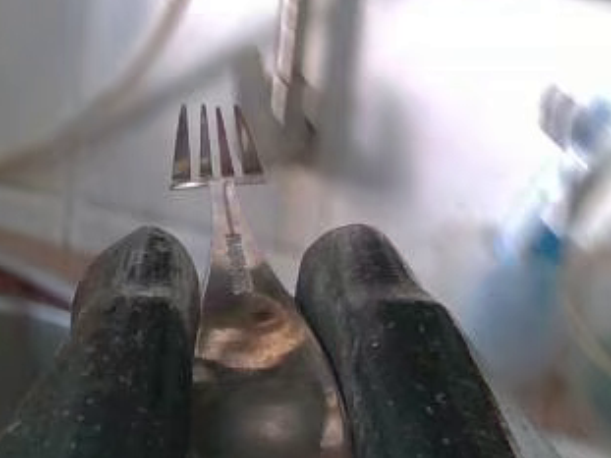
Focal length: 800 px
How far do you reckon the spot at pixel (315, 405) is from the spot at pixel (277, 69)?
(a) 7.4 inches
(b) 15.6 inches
(b) 15.6 inches
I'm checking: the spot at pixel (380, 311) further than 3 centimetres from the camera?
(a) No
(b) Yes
(b) Yes
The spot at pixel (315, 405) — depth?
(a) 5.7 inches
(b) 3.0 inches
(b) 3.0 inches
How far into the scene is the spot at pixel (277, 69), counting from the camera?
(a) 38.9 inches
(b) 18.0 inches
(b) 18.0 inches
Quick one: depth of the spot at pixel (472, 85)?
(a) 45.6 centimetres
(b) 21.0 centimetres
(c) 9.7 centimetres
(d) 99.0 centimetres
(a) 45.6 centimetres
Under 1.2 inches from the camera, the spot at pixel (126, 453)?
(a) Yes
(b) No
(b) No
